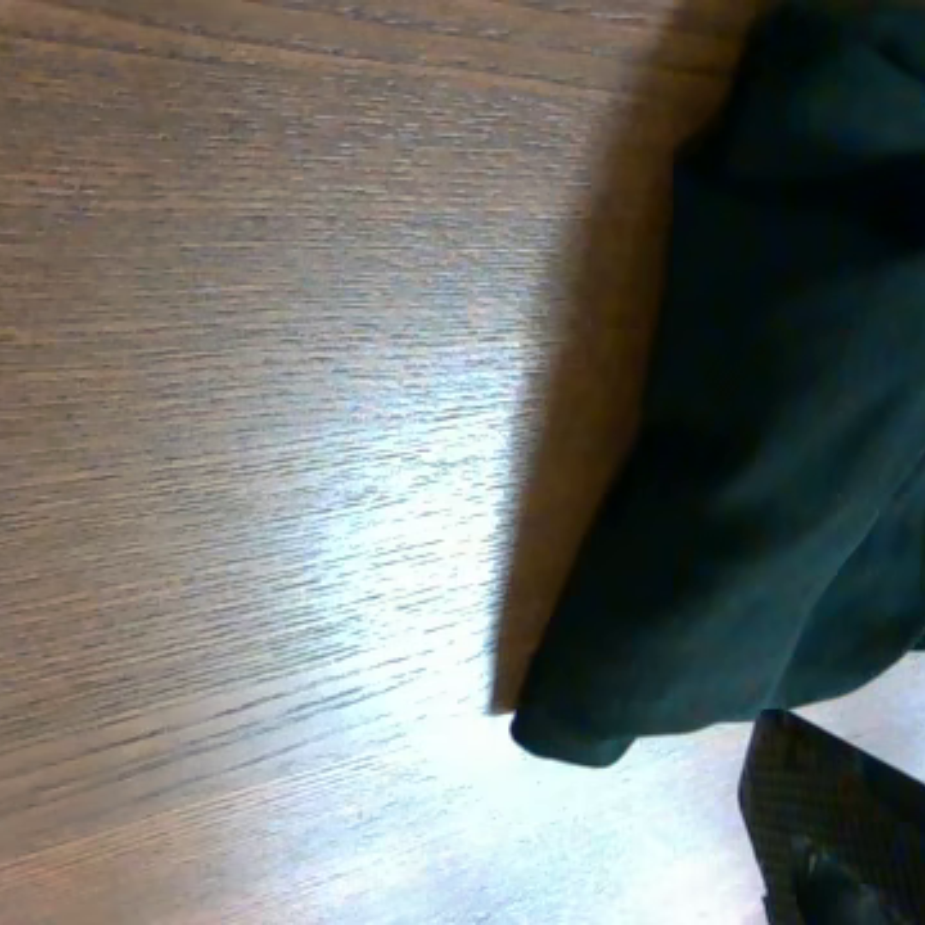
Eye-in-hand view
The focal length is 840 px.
1. how far is the large plain black fabric garment at pixel [895, 409] in front of gripper along the direction its pointing
Answer in m. Reply in plain English.
0.12 m or so.
2. How far is the large plain black fabric garment at pixel [895, 409] laterally from where the fingertips are in m? Reply in plain English.
That's 0.14 m right.
